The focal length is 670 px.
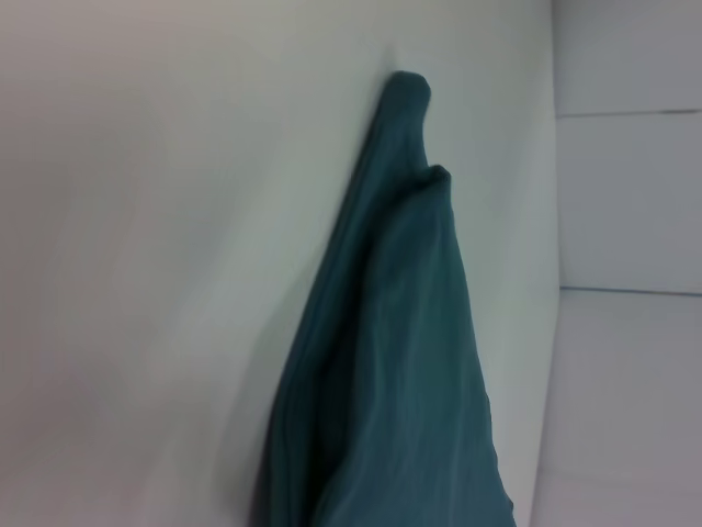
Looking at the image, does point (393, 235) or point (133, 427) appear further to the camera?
point (393, 235)

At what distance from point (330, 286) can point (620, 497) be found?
0.89 meters

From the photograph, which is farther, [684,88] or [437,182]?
[684,88]

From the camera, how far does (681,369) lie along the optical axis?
1.08 m

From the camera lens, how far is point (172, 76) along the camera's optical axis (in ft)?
0.53

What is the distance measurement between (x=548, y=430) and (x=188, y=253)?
1.02 meters

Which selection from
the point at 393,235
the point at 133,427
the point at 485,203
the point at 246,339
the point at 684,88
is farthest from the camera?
the point at 684,88

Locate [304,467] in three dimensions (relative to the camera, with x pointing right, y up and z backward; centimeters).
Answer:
(-1.3, -6.7, -22.4)

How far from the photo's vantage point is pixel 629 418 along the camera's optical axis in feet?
3.46

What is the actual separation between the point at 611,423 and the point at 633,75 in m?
0.53

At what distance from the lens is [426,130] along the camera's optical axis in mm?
369

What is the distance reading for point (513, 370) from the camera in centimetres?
74.2

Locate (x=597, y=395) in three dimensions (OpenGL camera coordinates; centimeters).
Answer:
(41.4, -20.9, -110.0)

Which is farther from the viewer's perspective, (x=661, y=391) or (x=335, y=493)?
(x=661, y=391)

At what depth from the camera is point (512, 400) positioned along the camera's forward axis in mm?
746

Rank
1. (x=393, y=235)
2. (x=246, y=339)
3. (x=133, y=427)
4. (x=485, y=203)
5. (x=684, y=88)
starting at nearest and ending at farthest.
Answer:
(x=133, y=427) < (x=246, y=339) < (x=393, y=235) < (x=485, y=203) < (x=684, y=88)

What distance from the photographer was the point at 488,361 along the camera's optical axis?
587 millimetres

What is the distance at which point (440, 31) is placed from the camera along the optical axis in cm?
39.0

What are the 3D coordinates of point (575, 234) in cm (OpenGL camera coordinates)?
(39.9, 5.8, -115.8)

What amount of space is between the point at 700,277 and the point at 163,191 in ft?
3.87

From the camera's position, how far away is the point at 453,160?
43.1 cm

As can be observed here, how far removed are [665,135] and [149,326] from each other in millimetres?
994
